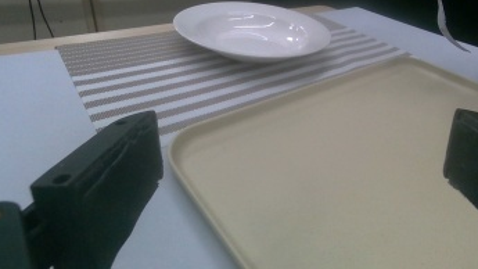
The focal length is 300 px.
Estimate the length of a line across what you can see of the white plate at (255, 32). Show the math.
Actual span ≈ 20.2 cm
Edge pixels: (174, 26), (329, 38)
Span in the image = √((329 - 174)² + (38 - 26)²) = 155 px
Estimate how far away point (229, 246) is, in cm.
16.2
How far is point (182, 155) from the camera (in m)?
0.229
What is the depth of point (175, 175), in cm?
20.7
